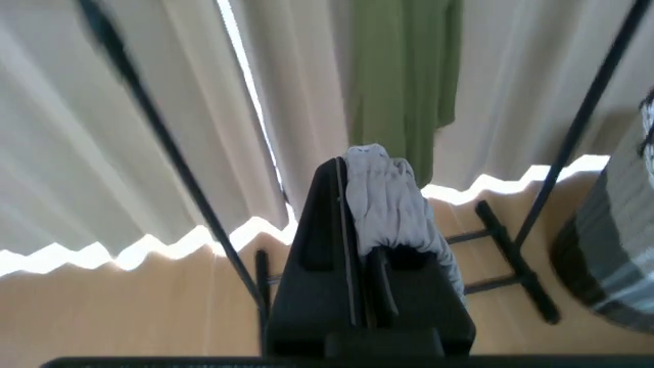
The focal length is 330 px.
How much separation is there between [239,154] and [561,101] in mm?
829

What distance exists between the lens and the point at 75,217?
87.0cm

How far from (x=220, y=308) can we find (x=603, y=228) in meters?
0.886

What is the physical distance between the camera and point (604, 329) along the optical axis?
2.523ft

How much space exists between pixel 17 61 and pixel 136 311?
0.613 metres

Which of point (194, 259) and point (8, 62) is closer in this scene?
point (8, 62)

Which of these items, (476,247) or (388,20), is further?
(476,247)

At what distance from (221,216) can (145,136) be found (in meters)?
0.307

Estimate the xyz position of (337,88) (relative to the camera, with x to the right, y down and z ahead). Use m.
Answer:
(0.026, -0.219, 0.729)

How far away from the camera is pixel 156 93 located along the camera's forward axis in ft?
2.194

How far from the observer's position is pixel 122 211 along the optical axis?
89.7cm

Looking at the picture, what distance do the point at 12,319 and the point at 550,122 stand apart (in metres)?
1.535

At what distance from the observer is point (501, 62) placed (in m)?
0.728

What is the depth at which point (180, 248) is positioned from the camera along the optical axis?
958mm

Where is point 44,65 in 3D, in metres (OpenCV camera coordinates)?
(-0.524, -0.226, 0.597)

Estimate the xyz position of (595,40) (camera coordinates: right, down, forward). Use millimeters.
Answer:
(593, -324, 713)

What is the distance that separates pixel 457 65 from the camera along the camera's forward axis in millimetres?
705

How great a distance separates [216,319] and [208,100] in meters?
0.527

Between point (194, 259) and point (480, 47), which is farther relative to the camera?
point (194, 259)

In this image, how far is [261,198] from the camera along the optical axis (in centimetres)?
93.1

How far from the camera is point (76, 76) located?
24.40 inches
